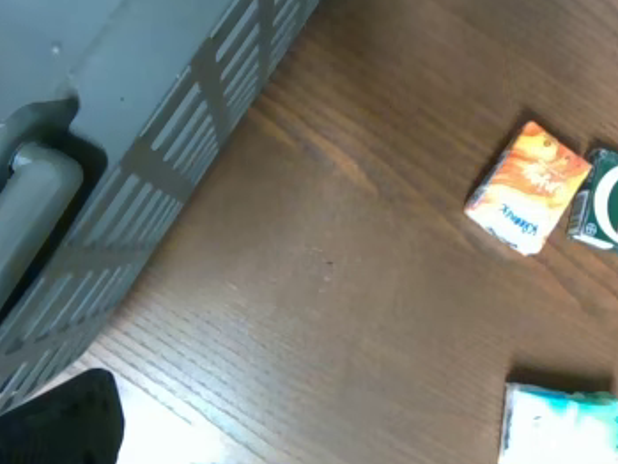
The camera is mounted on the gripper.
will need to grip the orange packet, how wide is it 0.053 m
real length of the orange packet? 0.075 m
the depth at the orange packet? 0.369 m
